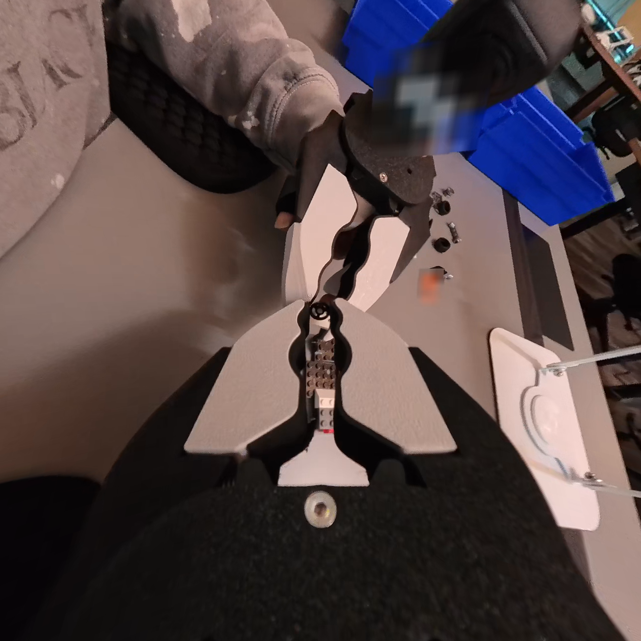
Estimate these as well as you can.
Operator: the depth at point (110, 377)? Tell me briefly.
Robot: In this image, the depth of point (110, 377) is roughly 0.176 m.
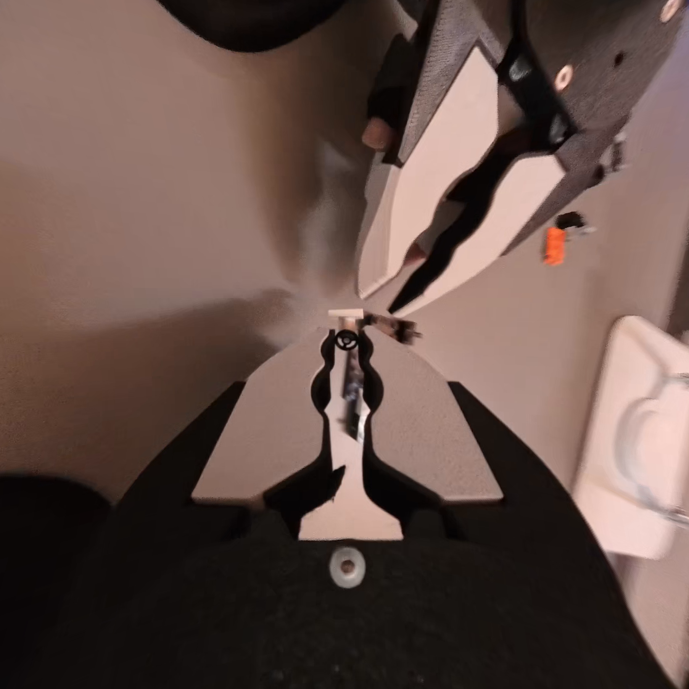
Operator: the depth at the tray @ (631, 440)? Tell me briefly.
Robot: In this image, the depth of the tray @ (631, 440) is roughly 0.294 m.
